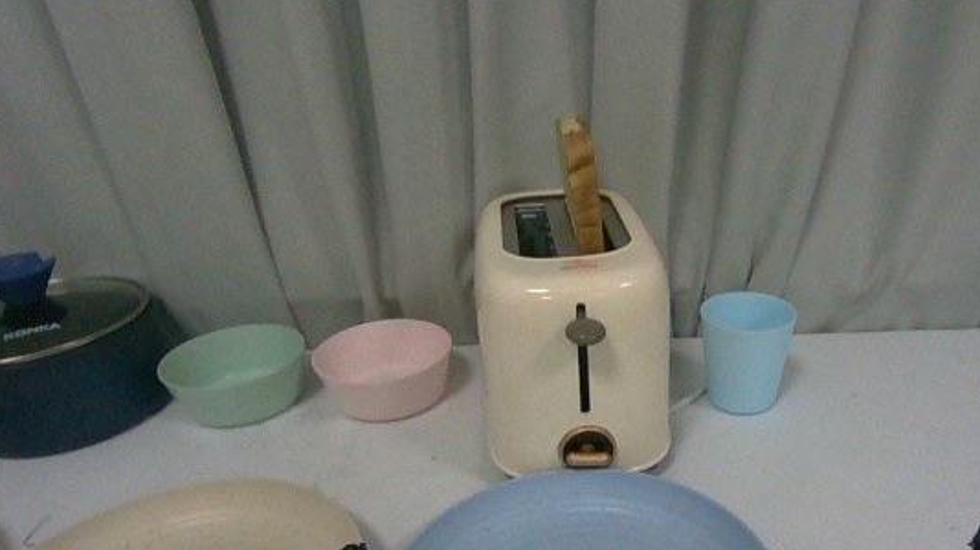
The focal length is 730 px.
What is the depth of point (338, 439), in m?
0.595
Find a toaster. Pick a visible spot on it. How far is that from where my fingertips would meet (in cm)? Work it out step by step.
Where the fingertips would meet: pixel (636, 549), depth ≈ 10.0 cm
Toaster: pixel (575, 329), depth ≈ 44.0 cm
Ahead = object depth - fingertip depth = 44.0 - 10.0 = 34.0 cm
Right of the fingertips ≈ -1.0 cm
Down from the fingertips ≈ -5.6 cm
Total distance = sqrt(ahead^2 + right^2 + down^2) = sqrt(34.0^2 + (-1.0)^2 + (-5.6)^2) = 34.5 cm
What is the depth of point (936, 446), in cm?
56.5
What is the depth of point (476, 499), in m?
0.474
